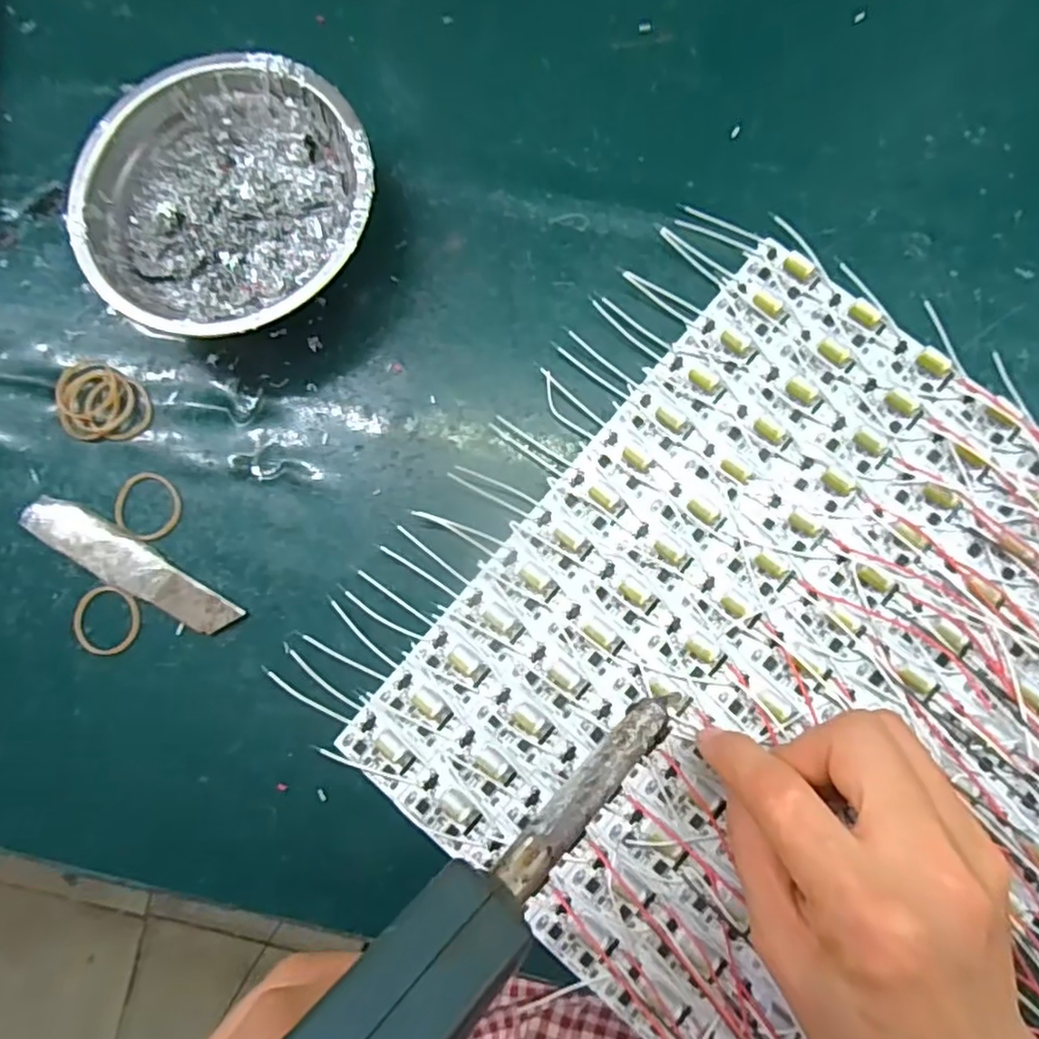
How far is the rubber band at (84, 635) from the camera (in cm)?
29.4
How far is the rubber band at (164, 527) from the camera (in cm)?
30.0
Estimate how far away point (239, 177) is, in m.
0.278
